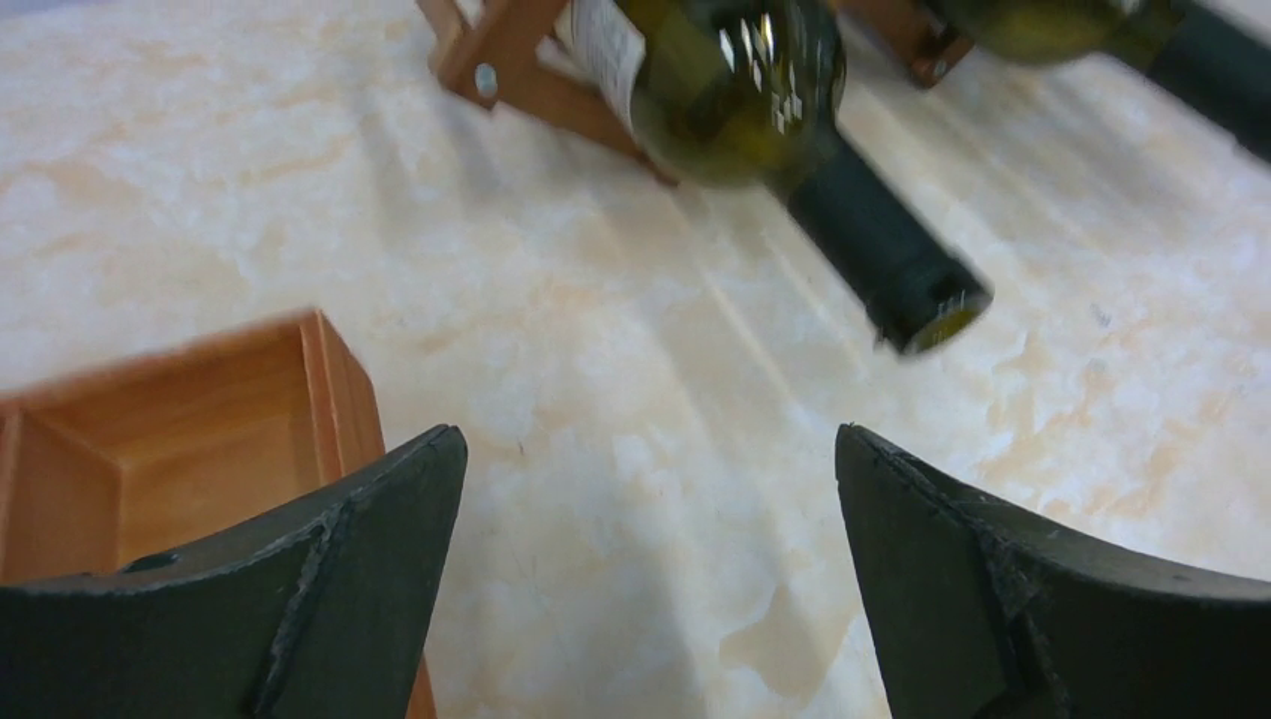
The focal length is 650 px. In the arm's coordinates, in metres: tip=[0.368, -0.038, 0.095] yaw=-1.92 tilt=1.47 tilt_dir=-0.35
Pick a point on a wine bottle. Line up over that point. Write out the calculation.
Wine bottle: at (717, 71)
Going straight down, the gripper lands at: (656, 552)
Gap right in the picture ~ 0.022 m
Gap up in the picture ~ 0.111 m
Picture right, in the arm's axes = (cos(yaw), sin(yaw)) = (cos(-1.92), sin(-1.92)) = (-0.342, -0.940)
Picture up, in the arm's axes = (-sin(yaw), cos(yaw)) = (0.940, -0.342)
Move = gap right * picture right + gap up * picture up = 0.022 * (-0.342, -0.940) + 0.111 * (0.940, -0.342) = (0.097, -0.059) m
New position = tip + move = (0.368, -0.038) + (0.097, -0.059) = (0.465, -0.097) m
Length of the move = sqrt(0.097**2 + (-0.059)**2) = 0.114 m
Lined up before moving (within 0.02 m)? 0.114 >= 0.02, so no
